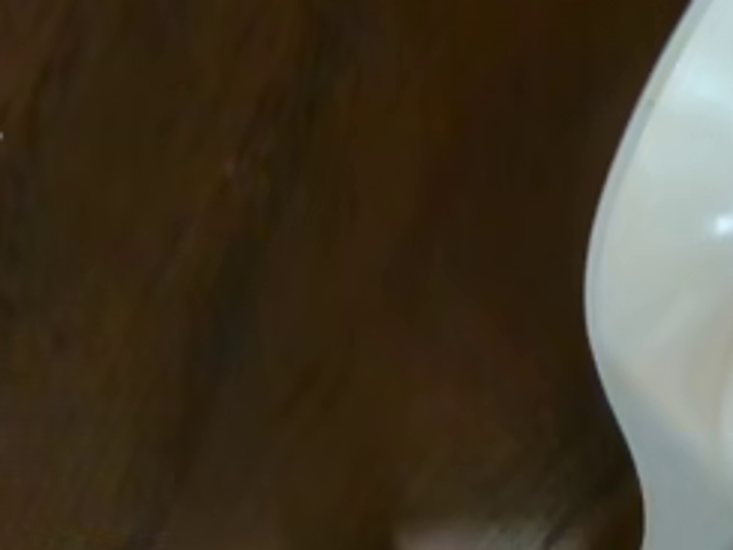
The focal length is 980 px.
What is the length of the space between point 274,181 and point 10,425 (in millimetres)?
34

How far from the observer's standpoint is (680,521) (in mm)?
82

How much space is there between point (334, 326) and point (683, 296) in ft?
0.096

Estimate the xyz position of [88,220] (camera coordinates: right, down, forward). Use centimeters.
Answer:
(-2.1, -0.4, 8.3)

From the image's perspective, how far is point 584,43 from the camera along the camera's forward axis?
0.235 feet

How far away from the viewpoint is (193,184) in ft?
0.265

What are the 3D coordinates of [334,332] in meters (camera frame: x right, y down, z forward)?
(-0.002, 0.005, 0.084)

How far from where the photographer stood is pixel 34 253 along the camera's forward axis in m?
0.085

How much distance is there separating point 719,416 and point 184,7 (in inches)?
2.04

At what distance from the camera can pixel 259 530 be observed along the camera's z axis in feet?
0.309

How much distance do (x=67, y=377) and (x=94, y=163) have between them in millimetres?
20

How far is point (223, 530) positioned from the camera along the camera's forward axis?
95 mm

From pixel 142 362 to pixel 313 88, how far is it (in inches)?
1.13

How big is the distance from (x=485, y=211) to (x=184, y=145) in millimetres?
24

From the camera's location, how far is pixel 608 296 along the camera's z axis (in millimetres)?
72

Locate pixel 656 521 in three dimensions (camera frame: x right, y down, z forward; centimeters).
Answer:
(2.6, 2.2, 8.4)

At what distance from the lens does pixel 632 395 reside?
76 millimetres

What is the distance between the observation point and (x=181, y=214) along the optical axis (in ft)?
0.269
